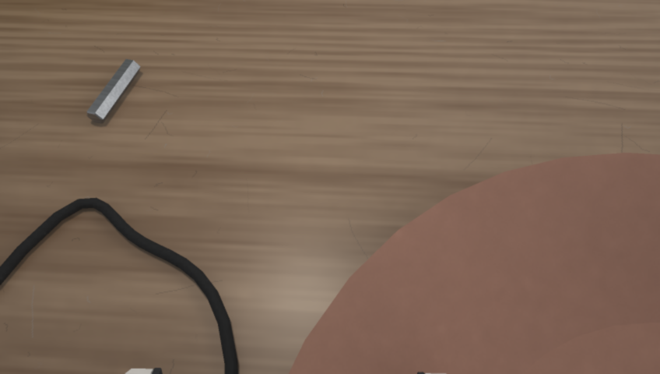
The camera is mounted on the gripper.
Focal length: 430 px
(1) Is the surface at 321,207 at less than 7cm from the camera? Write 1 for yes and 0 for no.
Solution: 0
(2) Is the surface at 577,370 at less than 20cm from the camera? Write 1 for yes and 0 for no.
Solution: 1
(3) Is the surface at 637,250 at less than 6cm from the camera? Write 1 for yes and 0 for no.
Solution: 0
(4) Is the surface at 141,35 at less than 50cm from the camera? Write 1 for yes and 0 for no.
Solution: 1
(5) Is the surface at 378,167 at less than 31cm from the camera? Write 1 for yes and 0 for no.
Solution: 1
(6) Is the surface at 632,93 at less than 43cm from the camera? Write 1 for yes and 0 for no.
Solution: 1
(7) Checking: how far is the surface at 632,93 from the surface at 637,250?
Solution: around 9.1cm
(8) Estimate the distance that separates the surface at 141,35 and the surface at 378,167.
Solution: around 15.2cm
